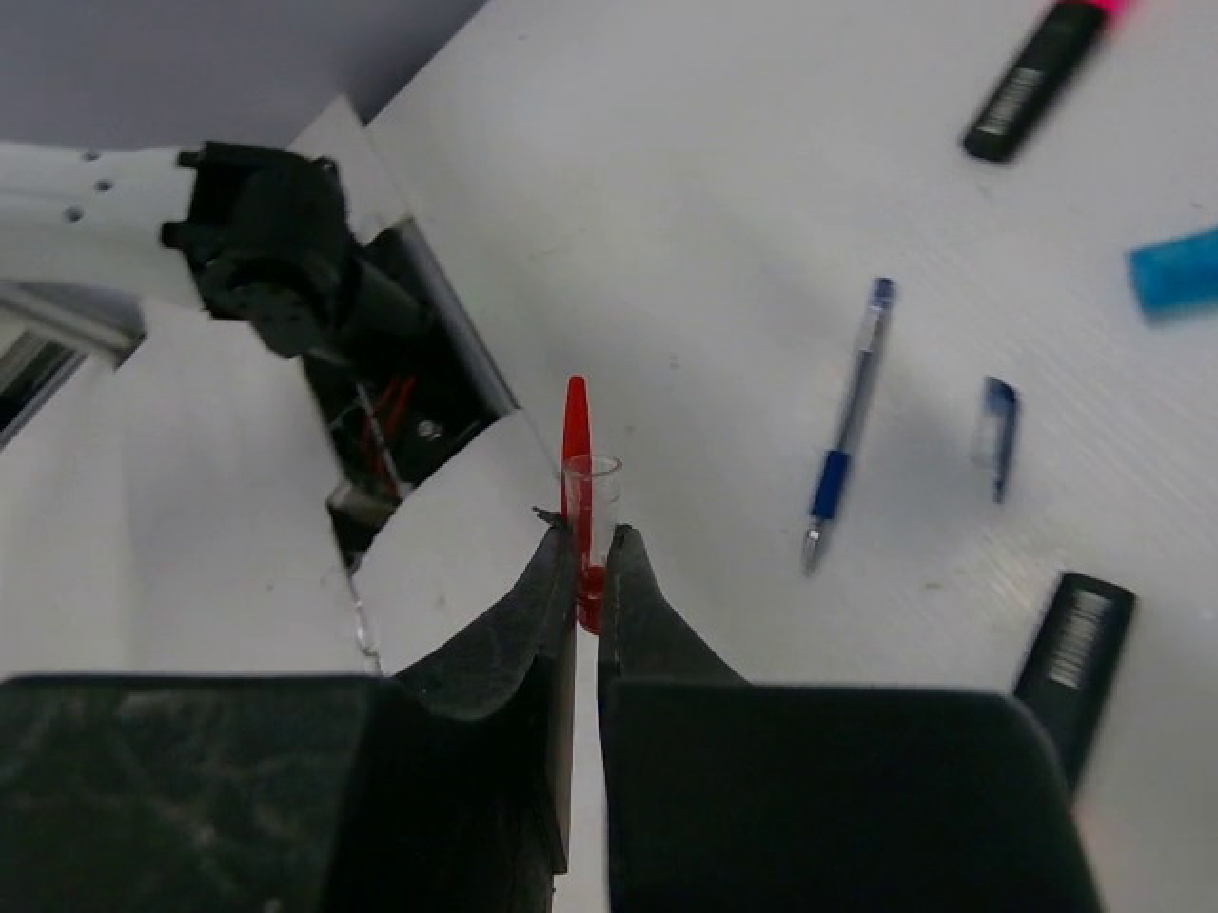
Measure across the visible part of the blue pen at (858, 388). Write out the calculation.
Physical size ≈ 13.6 cm
Opposite edges: (806, 573), (889, 280)
Apparent size = sqrt((889 - 806)^2 + (573 - 280)^2) = 305 px
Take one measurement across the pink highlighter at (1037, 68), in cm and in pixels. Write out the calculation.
Physical size ≈ 2.4 cm
Opposite edges: (1019, 55), (1063, 88)
Apparent size = sqrt((1063 - 1019)^2 + (88 - 55)^2) = 55 px
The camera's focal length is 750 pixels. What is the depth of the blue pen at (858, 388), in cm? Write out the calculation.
Distance = focal length * physical size / apparent size = 750 * 13.6 / 305 = 33.4 cm
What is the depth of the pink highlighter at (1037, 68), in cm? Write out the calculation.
Distance = focal length * physical size / apparent size = 750 * 2.4 / 55 = 32.7 cm
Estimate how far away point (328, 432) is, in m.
0.49
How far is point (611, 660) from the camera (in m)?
0.08
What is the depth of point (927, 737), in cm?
3.2
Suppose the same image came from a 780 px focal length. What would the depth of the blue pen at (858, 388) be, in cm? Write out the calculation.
Distance = focal length * physical size / apparent size = 780 * 13.6 / 305 = 34.8 cm
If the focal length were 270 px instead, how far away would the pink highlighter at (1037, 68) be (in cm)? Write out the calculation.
Distance = focal length * physical size / apparent size = 270 * 2.4 / 55 = 11.8 cm
